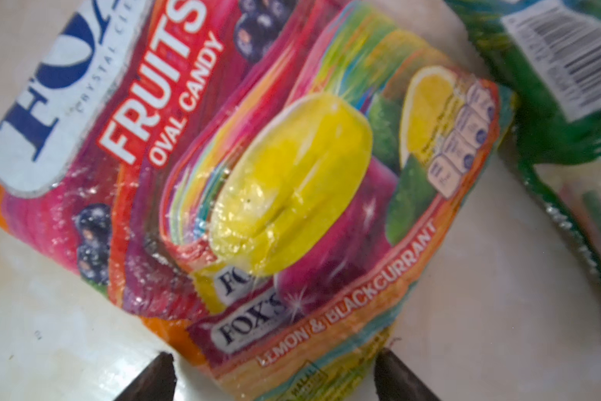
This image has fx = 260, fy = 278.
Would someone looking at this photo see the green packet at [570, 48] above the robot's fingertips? Yes.
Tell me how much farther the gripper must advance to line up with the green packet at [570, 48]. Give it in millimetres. ~26 millimetres.
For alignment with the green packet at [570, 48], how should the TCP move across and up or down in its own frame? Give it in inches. 3.3 inches right and 3.8 inches up.
